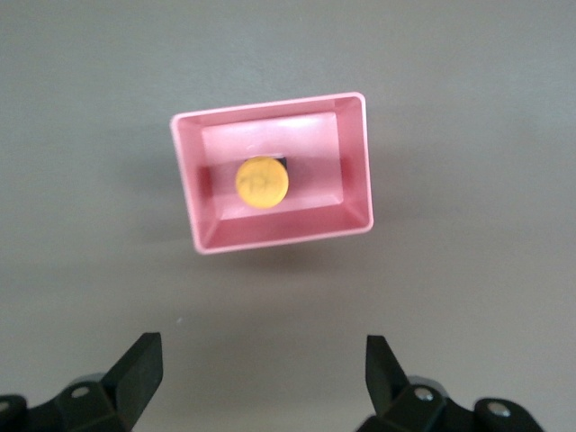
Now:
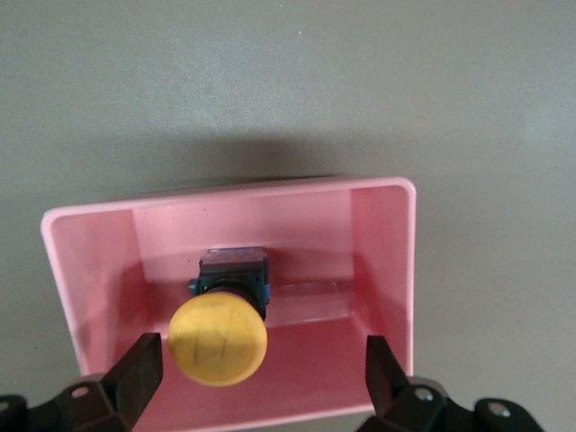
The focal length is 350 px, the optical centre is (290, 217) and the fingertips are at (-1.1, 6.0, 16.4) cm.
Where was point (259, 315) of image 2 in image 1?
[283, 169]
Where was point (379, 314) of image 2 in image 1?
[355, 188]
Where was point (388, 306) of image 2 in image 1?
[357, 175]
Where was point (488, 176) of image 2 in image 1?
[424, 106]
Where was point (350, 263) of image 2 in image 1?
[339, 166]
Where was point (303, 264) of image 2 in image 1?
[308, 168]
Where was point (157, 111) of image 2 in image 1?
[217, 71]
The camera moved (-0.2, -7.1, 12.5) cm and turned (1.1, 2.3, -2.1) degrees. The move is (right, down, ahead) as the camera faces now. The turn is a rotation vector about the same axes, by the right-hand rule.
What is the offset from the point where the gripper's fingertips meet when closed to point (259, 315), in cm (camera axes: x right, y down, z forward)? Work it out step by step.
Match in image 1: (283, 169)
Lens distortion: small
With the camera's turn undone = (283, 169) rotated by (-1.1, -2.3, 2.1) degrees = (271, 175)
Parallax in y = 175 - 315 = -140 px
Pixels from centre = 175 - 217 = -42 px
Depth = (focal length * move down - pixels from centre * move ahead) / parallax = (350 * (-7.1) - (-42) * 12.5) / (-140) = (-2485 - (-525)) / (-140) = -1960 / (-140) = 14.0 cm
Right of the camera = (x - centre x) * depth / focal length = (259 - 290) * 14.0 / 350 = -1.2 cm
Down from the camera = (y - centre y) * depth / focal length = (315 - 217) * 14.0 / 350 = 3.9 cm
From the fingertips = (right, down, depth) - fingertips = (-1.2, 3.9, 14.0) - (-1.1, 6.0, 16.4) = (-0.1, -2.1, -2.4) cm
Would the fingertips close on that exact spot? no
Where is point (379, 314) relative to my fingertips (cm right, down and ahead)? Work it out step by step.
Match in image 1: (355, 188)
Lens distortion: small
With the camera's turn undone = (355, 188) rotated by (-1.1, -2.3, 2.1) degrees = (341, 197)
Parallax in y = 197 - 314 = -117 px
Pixels from centre = 197 - 217 = -20 px
Depth = (focal length * move down - pixels from centre * move ahead) / parallax = (350 * (-7.1) - (-20) * 12.5) / (-117) = (-2485 - (-250)) / (-117) = -2235 / (-117) = 19.1 cm
Right of the camera = (x - centre x) * depth / focal length = (379 - 290) * 19.1 / 350 = 4.9 cm
Down from the camera = (y - centre y) * depth / focal length = (314 - 217) * 19.1 / 350 = 5.3 cm
From the fingertips = (right, down, depth) - fingertips = (4.9, 5.3, 19.1) - (-1.1, 6.0, 16.4) = (6.0, -0.7, 2.7) cm
Would the fingertips close on that exact spot? no
